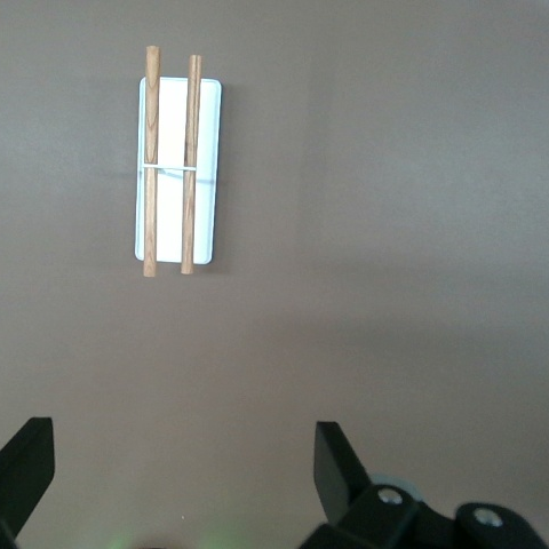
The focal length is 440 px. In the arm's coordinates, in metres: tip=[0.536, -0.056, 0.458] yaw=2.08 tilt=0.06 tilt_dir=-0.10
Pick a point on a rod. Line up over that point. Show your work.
Rod: pixel (195, 60)
Spot straight below the gripper: (217, 279)
Gap right in the picture ≈ -0.017 m
Gap up in the picture ≈ 0.255 m
Picture right, in the arm's axes = (cos(yaw), sin(yaw)) = (cos(2.08), sin(2.08)) = (-0.487, 0.873)
Picture up, in the arm's axes = (-sin(yaw), cos(yaw)) = (-0.873, -0.487)
Move = gap right × picture right + gap up × picture up = -0.017 × (-0.487, 0.873) + 0.255 × (-0.873, -0.487) = (-0.214, -0.139) m
Goal = tip + move = (0.536, -0.056) + (-0.214, -0.139) = (0.322, -0.195) m
Distance to move = √((-0.214)² + (-0.139)²) = 0.255 m
Lined up already (within 0.02 m)? 0.255 ≥ 0.02, so no
